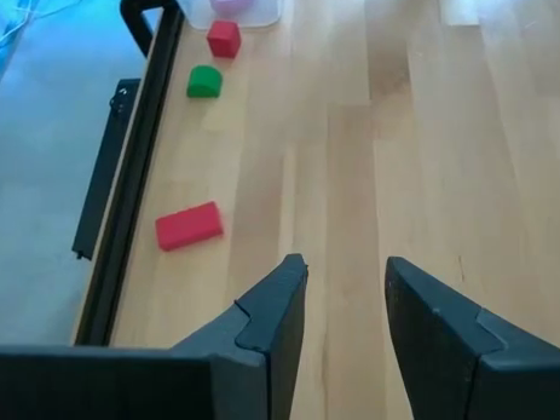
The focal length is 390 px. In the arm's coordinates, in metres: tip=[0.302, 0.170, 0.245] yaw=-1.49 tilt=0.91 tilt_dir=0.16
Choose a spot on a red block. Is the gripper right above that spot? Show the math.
Red block: at (188, 226)
Spot straight below the gripper: (357, 390)
Gap right in the picture ~ -0.152 m
Gap up in the picture ~ 0.141 m
Picture right, in the arm's axes = (cos(yaw), sin(yaw)) = (cos(-1.49), sin(-1.49)) = (0.081, -0.997)
Picture up, in the arm's axes = (-sin(yaw), cos(yaw)) = (0.997, 0.081)
Move = gap right * picture right + gap up * picture up = -0.152 * (0.081, -0.997) + 0.141 * (0.997, 0.081) = (0.128, 0.163) m
New position = tip + move = (0.302, 0.170) + (0.128, 0.163) = (0.430, 0.333) m
Length of the move = sqrt(0.128**2 + 0.163**2) = 0.207 m
Lined up (within 0.02 m)? 0.207 >= 0.02, so no
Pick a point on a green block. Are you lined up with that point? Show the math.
Green block: at (203, 87)
Spot straight below the gripper: (357, 390)
Gap right in the picture ~ -0.156 m
Gap up in the picture ~ 0.315 m
Picture right, in the arm's axes = (cos(yaw), sin(yaw)) = (cos(-1.49), sin(-1.49)) = (0.081, -0.997)
Picture up, in the arm's axes = (-sin(yaw), cos(yaw)) = (0.997, 0.081)
Move = gap right * picture right + gap up * picture up = -0.156 * (0.081, -0.997) + 0.315 * (0.997, 0.081) = (0.301, 0.181) m
New position = tip + move = (0.302, 0.170) + (0.301, 0.181) = (0.603, 0.351) m
Length of the move = sqrt(0.301**2 + 0.181**2) = 0.351 m
Lined up (within 0.02 m)? 0.351 >= 0.02, so no
